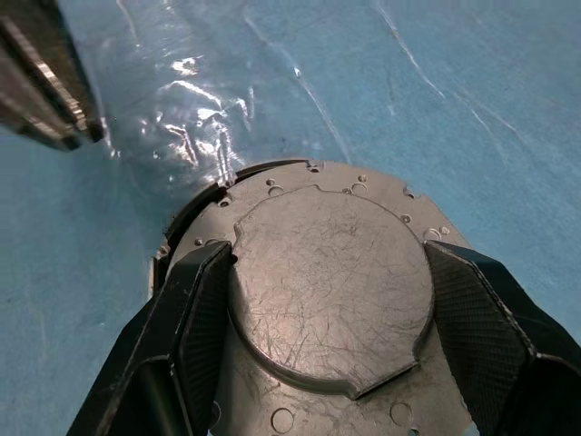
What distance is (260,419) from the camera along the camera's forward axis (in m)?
0.077

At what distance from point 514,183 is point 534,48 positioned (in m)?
0.087

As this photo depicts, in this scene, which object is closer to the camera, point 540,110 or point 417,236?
point 417,236

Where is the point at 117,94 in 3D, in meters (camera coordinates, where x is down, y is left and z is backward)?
(-0.073, 0.098, -0.208)

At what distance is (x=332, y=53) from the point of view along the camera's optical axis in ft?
0.660

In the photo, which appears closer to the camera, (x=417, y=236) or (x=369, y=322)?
(x=369, y=322)

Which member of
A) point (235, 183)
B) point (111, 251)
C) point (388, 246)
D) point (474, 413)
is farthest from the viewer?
point (111, 251)

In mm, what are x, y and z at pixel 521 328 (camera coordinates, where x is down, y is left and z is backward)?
(19, -41, -62)

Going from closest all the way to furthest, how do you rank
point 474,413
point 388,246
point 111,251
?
point 474,413 < point 388,246 < point 111,251

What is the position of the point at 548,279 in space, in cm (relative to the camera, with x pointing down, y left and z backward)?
(2.3, -10.0, -13.4)

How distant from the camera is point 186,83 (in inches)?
8.06

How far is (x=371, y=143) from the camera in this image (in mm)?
171

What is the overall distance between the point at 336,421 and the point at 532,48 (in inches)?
8.22

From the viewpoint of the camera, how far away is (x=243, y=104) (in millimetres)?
193

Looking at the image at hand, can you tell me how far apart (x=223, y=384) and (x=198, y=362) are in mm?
16

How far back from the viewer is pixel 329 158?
17.0 centimetres

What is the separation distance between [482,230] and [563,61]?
0.109m

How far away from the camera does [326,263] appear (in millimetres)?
94

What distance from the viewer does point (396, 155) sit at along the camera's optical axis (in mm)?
166

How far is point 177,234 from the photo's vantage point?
12.6 centimetres

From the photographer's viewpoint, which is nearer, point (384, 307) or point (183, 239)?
point (384, 307)

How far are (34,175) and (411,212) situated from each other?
0.190 metres

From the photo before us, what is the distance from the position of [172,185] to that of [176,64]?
85 mm
